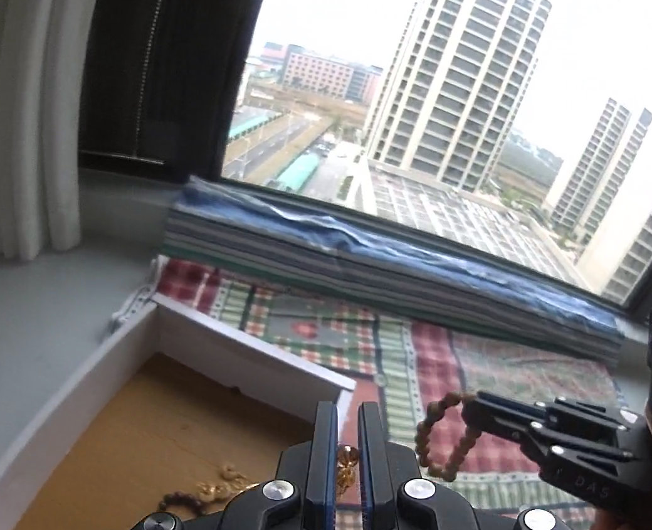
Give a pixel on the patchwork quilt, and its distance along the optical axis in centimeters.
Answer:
(504, 364), 76.1 centimeters

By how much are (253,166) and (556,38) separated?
0.753 meters

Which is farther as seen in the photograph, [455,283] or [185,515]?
[455,283]

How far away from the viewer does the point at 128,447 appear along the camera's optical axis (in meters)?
0.407

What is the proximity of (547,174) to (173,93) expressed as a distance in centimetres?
87.3

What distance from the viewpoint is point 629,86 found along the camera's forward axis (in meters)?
0.665

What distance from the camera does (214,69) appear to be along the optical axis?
702 millimetres

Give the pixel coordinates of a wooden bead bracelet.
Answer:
(420, 439)

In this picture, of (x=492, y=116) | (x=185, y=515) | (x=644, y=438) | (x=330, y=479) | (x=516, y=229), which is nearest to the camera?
(x=330, y=479)

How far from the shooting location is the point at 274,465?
0.453m

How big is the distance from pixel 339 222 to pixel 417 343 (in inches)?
11.47

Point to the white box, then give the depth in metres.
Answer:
(253, 342), 0.492 metres

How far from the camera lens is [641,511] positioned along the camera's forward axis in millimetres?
102

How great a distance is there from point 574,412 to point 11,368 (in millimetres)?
691

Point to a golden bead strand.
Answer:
(347, 470)

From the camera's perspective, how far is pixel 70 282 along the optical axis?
2.046 feet

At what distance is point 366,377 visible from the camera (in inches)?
25.01

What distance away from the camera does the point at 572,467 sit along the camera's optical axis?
13.7 cm

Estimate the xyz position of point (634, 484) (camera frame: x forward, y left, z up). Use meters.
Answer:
(0.111, -0.139, -0.093)

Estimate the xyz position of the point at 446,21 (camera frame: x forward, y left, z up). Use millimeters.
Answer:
(661, -237, 515)
